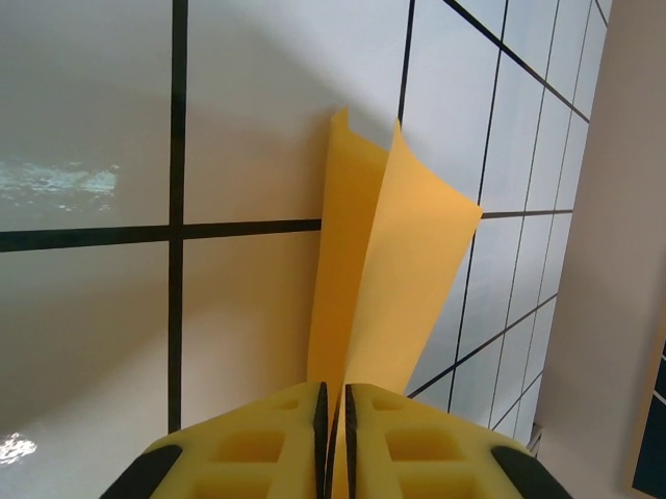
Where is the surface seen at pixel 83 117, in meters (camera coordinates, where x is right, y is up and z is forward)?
(-0.052, 0.028, 0.085)

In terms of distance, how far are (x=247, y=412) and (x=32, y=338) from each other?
4.9 cm

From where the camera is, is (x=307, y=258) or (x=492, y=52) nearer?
(x=307, y=258)

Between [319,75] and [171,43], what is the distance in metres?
0.05

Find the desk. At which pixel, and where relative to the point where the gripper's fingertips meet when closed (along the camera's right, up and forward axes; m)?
(95,313), offset (-0.056, 0.020, 0.000)

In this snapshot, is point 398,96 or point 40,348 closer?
point 40,348

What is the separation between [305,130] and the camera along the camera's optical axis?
13.3 centimetres

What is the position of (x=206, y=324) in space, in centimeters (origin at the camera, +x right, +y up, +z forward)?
(-3.6, -2.1, 11.8)

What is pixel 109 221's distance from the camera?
93mm

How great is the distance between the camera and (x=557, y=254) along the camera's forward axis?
17.86 inches

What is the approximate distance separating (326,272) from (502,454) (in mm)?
89

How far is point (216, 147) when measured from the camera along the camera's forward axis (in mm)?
110

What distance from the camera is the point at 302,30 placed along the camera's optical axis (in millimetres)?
125

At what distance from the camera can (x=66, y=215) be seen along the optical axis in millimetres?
86

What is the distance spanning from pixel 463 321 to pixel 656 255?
0.36m

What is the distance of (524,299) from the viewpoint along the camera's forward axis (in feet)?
1.26

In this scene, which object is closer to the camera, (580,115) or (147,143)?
(147,143)

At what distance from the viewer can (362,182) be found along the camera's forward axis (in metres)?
0.14
